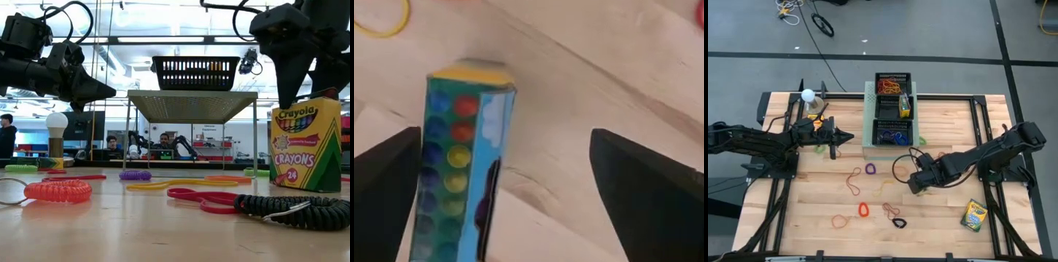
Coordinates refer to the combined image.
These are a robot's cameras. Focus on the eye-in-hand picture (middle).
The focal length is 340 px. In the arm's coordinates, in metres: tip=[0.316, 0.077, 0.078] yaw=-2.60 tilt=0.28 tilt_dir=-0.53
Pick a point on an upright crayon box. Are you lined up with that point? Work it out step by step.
Upright crayon box: pixel (461, 166)
Spot straight below the gripper: (518, 97)
Error right in the image ≈ -0.015 m
Error up in the image ≈ -0.008 m
Image right, in the arm's axes = (cos(yaw), sin(yaw)) = (cos(-2.60), sin(-2.60)) = (-0.857, -0.516)
Image up, in the arm's axes = (-sin(yaw), cos(yaw)) = (0.516, -0.857)
Move = error right × image right + error up × image up = -0.015 × (-0.857, -0.516) + (-0.008) × (0.516, -0.857) = (0.009, 0.015) m
Goal = tip + move = (0.316, 0.077) + (0.009, 0.015) = (0.325, 0.092) m
Distance to move = √(0.009² + 0.015²) = 0.017 m
Lined up (within 0.02 m)? 0.017 < 0.02, so yes
